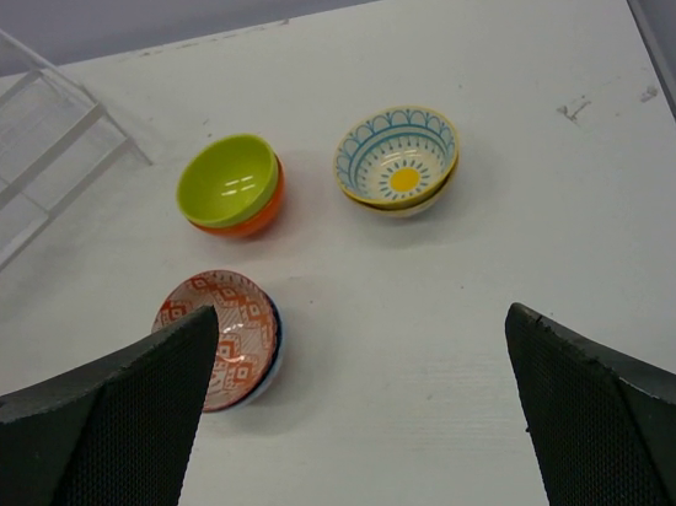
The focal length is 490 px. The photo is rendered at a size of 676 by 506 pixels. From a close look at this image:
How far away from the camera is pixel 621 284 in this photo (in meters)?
0.409

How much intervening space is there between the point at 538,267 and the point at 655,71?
0.273 m

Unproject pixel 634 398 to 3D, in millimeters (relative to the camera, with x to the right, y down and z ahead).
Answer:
(50, 24, 78)

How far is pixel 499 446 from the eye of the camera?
0.377 m

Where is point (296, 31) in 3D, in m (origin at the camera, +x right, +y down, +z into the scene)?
(-0.058, -0.315, 0.684)

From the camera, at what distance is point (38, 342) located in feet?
1.793

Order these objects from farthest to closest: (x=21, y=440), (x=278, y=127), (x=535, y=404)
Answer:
1. (x=278, y=127)
2. (x=535, y=404)
3. (x=21, y=440)

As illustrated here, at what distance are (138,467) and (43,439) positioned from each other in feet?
0.109

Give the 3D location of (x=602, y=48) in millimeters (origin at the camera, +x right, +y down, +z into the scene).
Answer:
(304, -236, 532)

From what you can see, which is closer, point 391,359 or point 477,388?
point 477,388

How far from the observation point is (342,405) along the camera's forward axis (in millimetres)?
426

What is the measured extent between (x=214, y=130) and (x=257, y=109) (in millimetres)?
62

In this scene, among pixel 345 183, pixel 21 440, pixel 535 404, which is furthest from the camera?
pixel 345 183

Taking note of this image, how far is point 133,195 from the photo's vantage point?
615mm

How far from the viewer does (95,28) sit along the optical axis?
2.531ft

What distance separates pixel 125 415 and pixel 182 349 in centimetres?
3.0

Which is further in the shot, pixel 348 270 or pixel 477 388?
pixel 348 270

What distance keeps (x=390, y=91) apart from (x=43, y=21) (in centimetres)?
57.4

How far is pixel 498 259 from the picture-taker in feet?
1.475

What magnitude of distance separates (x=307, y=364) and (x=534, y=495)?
0.708 feet

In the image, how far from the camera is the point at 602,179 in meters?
0.459

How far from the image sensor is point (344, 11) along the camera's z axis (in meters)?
0.678

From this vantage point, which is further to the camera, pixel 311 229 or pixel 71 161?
pixel 71 161
